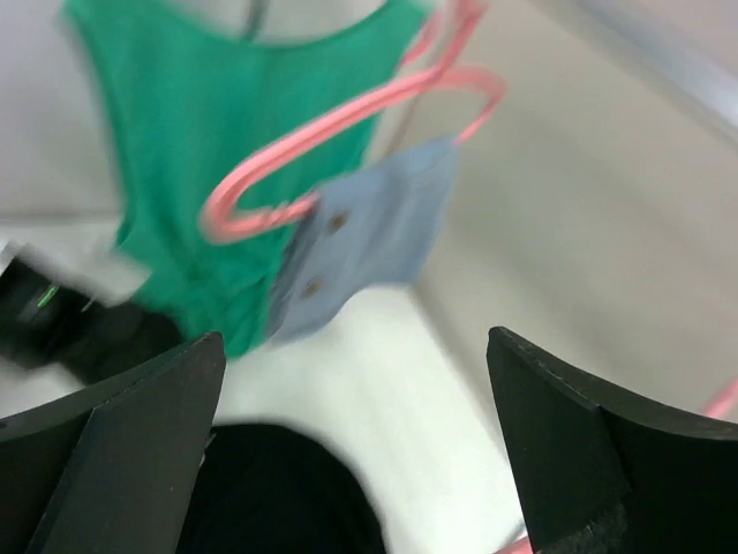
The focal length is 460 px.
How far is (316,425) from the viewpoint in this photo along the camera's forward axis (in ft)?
2.25

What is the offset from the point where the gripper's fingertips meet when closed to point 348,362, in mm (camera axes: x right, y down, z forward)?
(-33, 121, 630)

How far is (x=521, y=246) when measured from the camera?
0.70m

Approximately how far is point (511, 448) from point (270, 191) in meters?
0.59

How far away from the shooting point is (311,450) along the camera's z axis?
2.092 feet

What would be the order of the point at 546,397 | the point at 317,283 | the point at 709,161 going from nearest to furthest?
the point at 546,397
the point at 317,283
the point at 709,161

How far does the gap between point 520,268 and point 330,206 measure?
449 mm

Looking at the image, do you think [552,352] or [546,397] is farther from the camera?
[552,352]

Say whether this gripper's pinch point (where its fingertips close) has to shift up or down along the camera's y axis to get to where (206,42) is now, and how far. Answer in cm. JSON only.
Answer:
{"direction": "up", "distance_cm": 26.2}

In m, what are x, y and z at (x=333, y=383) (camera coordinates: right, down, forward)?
(-0.061, 0.168, 0.743)

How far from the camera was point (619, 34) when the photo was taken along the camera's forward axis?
0.52m

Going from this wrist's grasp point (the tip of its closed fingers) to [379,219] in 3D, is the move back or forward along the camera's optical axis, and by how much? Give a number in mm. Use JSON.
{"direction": "forward", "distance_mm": 296}

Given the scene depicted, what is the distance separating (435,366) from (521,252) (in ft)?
0.90

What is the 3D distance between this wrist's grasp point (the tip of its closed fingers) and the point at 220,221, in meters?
0.18

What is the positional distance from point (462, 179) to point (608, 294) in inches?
11.89

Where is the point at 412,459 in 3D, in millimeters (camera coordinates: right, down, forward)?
(64, 279, 707)

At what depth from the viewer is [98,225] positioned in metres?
0.76

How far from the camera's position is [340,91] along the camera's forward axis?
0.58 meters

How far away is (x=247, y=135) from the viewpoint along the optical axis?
0.57 meters

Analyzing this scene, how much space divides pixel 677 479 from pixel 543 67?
0.68 m

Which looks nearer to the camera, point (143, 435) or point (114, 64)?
point (143, 435)

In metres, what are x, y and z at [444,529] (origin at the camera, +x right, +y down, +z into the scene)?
(0.106, 0.361, 0.657)

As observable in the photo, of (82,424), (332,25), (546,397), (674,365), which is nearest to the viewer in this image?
(82,424)

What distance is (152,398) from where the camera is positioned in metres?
0.10

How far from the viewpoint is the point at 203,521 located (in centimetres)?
51.4

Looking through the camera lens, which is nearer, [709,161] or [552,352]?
[709,161]

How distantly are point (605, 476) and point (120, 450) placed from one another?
8.8cm
